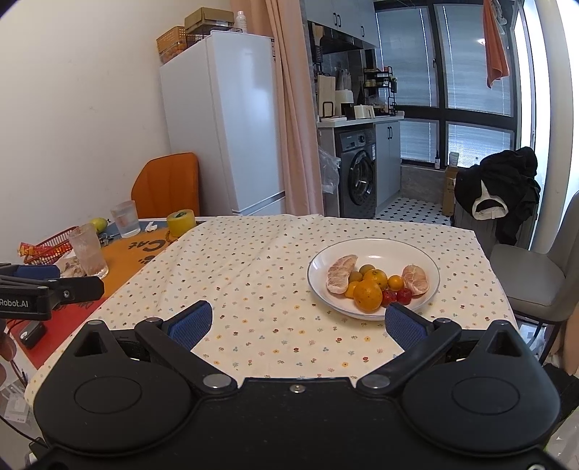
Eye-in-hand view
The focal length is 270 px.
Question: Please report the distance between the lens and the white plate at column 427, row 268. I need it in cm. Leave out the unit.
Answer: 40.3

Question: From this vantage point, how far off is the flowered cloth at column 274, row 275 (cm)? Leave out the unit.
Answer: 48.7

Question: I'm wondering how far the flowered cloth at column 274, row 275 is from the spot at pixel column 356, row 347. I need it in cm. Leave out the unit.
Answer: 21.8

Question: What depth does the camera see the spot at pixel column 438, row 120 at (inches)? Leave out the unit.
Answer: 91.7

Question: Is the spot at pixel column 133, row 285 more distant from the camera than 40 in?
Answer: No.

